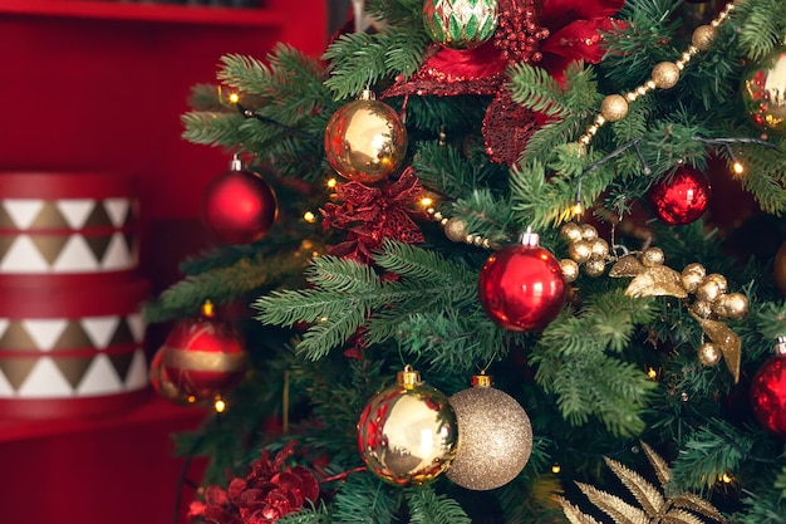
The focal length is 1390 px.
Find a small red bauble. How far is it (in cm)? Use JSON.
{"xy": [522, 287], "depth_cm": 106.1}
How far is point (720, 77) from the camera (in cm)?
116.4
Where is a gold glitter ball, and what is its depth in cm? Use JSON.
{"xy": [489, 439], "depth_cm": 115.0}
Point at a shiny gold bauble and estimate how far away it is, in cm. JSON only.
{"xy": [408, 432], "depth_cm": 111.7}
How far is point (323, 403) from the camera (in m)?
1.357
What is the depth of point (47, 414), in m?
1.658
